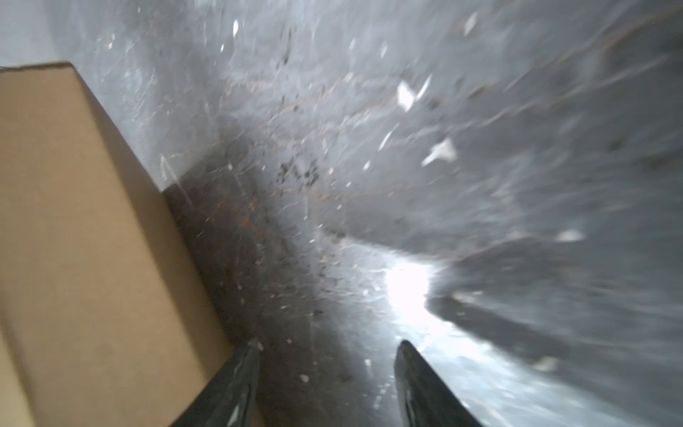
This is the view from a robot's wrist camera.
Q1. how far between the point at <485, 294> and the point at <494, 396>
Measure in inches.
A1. 1.7

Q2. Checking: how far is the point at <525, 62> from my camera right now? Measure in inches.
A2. 2.8

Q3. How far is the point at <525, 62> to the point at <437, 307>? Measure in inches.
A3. 3.5

